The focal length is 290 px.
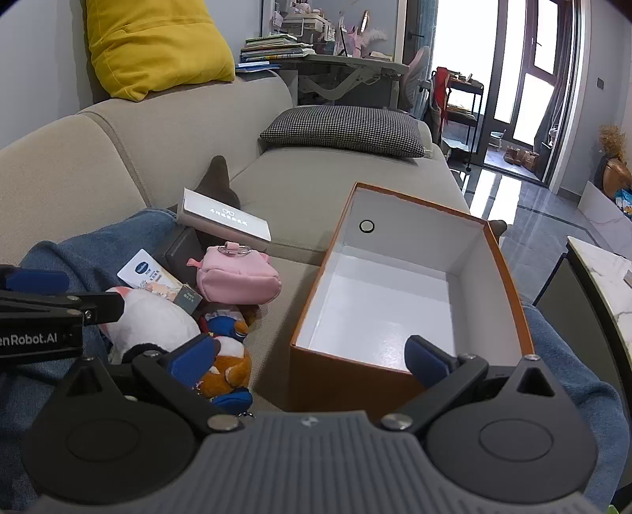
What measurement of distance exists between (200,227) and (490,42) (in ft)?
8.283

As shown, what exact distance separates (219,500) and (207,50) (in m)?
0.845

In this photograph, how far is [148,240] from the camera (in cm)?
36.7

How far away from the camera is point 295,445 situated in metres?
0.049

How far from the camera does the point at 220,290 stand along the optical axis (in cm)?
30.5

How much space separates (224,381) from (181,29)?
29.99 inches

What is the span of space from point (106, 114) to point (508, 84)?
351.7 centimetres

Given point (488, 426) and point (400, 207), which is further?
point (400, 207)

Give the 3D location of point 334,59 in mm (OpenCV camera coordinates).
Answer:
(95, -936, 1110)

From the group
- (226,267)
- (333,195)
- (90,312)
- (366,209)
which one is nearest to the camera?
(90,312)

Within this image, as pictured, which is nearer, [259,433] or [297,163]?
[259,433]

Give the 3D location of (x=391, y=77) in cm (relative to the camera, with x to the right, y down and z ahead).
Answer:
(38.0, -91.8, 120.2)

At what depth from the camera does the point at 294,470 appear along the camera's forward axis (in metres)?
0.042

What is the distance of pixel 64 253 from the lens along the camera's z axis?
0.719 feet

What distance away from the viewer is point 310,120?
858mm

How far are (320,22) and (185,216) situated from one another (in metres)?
1.484

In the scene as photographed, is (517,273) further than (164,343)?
Yes

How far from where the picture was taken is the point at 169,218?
0.427 meters

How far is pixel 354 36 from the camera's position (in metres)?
1.559

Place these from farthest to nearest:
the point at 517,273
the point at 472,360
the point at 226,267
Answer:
1. the point at 517,273
2. the point at 226,267
3. the point at 472,360

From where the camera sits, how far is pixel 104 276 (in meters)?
0.258

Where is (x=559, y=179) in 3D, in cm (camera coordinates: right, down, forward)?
(209.0, -74.0, 180.3)

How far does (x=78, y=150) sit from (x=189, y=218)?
242 mm
